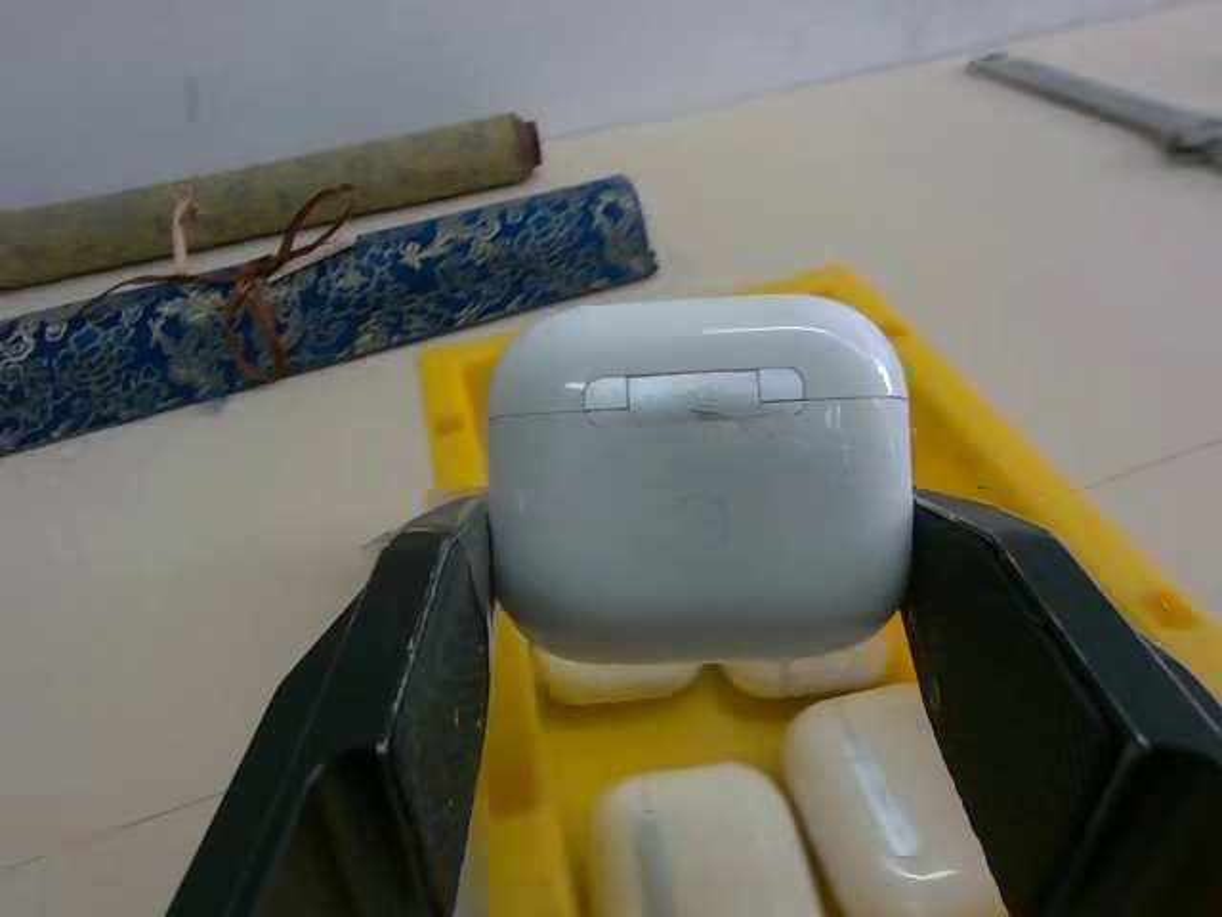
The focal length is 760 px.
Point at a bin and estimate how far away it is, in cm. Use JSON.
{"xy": [991, 461], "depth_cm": 15.7}
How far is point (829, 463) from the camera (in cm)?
8.6
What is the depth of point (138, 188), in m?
0.43
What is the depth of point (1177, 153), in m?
0.44
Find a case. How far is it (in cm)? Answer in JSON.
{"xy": [695, 469], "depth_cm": 8.7}
